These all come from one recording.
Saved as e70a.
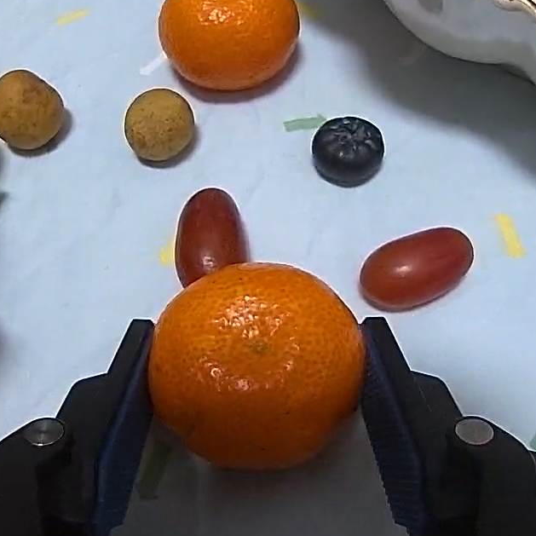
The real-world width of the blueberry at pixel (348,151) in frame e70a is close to 21 mm.
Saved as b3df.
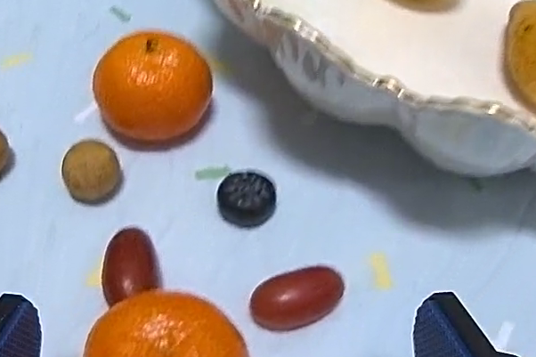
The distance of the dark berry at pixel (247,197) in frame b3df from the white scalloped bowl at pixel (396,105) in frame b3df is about 62 mm.
